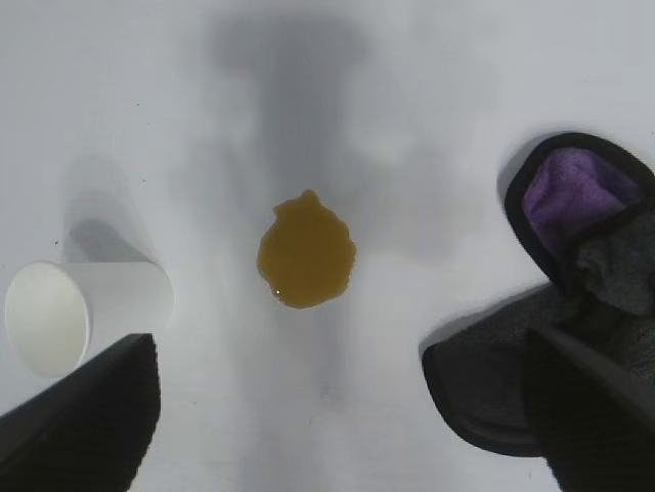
Seen from the camera, which is farther off, the spot at pixel column 95, row 289 or the spot at pixel column 205, row 133? -> The spot at pixel column 205, row 133
how far is the spot at pixel column 573, row 175 from the spot at pixel column 534, row 177 in real life
In m, please. -> 0.018 m
Tell me which of the spot at pixel column 534, row 460 and the spot at pixel column 249, row 271 is more distant from the lens. -> The spot at pixel column 249, row 271
what's the real distance the spot at pixel column 95, row 289 to the spot at pixel column 534, row 460
In m, please. -> 0.250 m
Range to the spot at pixel column 573, row 175, in m? -> 0.239 m
Find the depth of the spot at pixel column 534, row 177. In m, please. -> 0.252 m
Camera distance of the spot at pixel column 269, row 250, in m? -> 0.324 m
Find the distance between the spot at pixel column 249, row 271 and the spot at pixel column 205, row 133. In m, please. -> 0.095 m
